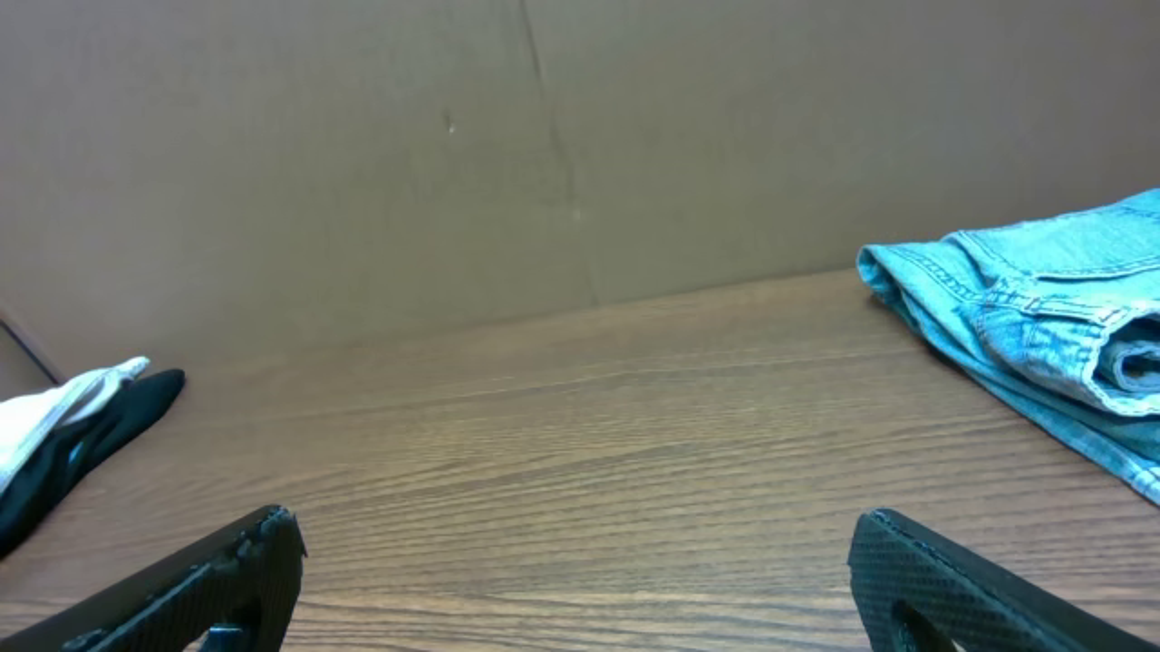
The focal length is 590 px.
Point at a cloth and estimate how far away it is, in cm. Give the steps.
Position in the image: (82, 442)
Endpoints: (58, 427), (93, 467)
Size in pixels = √((93 - 58)² + (467 - 427)²) = 53 px
Real size ≈ 5.6 cm
Distance from the camera = focal length · real size / size in pixels = 590 · 5.6 / 53 = 62.3 cm
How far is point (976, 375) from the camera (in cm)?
38.1
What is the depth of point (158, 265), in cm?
71.9
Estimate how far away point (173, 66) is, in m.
0.58
